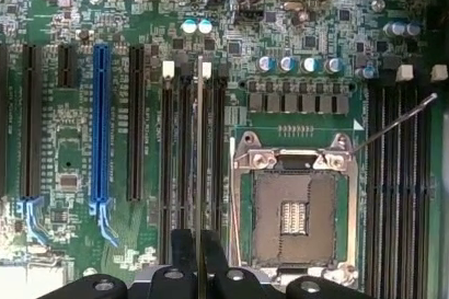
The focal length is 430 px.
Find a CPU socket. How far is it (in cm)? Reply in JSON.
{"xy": [294, 211], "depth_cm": 25.8}
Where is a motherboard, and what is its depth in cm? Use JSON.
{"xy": [64, 161], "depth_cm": 25.7}
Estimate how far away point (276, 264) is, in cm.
25.6
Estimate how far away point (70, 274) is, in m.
0.257
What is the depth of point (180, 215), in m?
0.255
